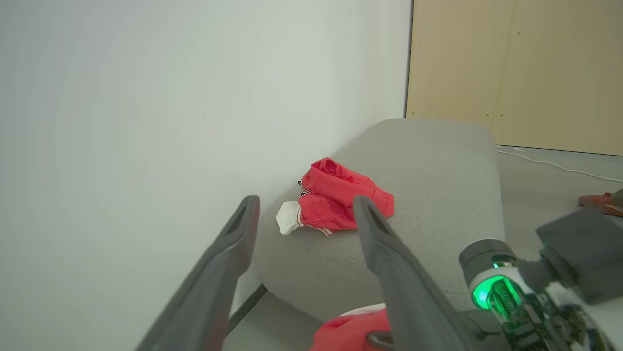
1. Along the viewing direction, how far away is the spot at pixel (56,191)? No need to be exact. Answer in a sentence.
I'd estimate 33 centimetres.
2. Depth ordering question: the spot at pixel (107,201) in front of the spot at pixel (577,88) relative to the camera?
Yes
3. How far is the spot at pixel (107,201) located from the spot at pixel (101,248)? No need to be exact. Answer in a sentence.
My estimate is 8 centimetres.
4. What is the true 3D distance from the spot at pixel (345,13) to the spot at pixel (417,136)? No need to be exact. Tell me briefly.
Roughly 54 centimetres in a straight line.
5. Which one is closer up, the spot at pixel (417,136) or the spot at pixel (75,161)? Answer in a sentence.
The spot at pixel (75,161) is closer.
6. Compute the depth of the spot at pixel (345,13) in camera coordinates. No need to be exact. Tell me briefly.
90 centimetres from the camera.
